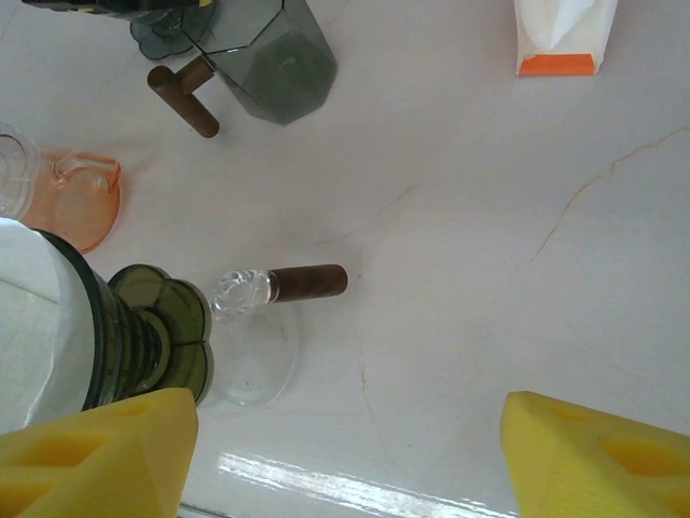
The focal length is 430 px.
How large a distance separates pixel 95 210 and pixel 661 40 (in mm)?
462

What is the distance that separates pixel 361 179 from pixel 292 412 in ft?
0.617

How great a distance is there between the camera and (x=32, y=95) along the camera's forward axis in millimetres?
466

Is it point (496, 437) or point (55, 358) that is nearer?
point (55, 358)

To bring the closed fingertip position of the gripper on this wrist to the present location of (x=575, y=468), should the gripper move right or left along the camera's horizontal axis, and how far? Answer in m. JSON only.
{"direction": "right", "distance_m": 0.035}

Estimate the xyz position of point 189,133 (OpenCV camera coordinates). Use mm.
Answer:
(-144, -117, 394)

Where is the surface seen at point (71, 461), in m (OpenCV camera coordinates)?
(-0.047, 0.035, 0.072)

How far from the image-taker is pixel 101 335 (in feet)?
0.510

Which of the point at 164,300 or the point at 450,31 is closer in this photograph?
the point at 164,300

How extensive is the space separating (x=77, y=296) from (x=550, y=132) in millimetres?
305

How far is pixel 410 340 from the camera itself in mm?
305

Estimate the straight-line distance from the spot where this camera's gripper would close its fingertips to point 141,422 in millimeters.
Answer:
42

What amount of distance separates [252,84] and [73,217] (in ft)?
0.638

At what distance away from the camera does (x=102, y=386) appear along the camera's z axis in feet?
0.513

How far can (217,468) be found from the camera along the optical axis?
0.331 m

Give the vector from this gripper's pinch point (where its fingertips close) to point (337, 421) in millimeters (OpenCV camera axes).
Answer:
(-5, 85, 216)

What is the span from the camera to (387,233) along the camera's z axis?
0.324m

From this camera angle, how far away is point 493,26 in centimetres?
32.7

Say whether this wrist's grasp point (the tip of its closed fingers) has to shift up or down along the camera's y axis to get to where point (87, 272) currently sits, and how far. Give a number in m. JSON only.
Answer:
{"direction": "up", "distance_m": 0.028}

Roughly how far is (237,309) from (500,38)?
0.923 ft

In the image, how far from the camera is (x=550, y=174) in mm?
297

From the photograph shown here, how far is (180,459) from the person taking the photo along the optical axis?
0.087m

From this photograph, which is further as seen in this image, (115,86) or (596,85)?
(115,86)

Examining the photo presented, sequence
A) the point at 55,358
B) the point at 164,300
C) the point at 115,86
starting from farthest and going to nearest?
the point at 115,86 → the point at 164,300 → the point at 55,358

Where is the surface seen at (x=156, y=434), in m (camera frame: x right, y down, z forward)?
(-0.034, 0.032, 0.076)

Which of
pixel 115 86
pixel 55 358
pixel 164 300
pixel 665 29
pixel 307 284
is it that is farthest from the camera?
pixel 115 86

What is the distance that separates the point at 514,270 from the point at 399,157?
4.78 inches
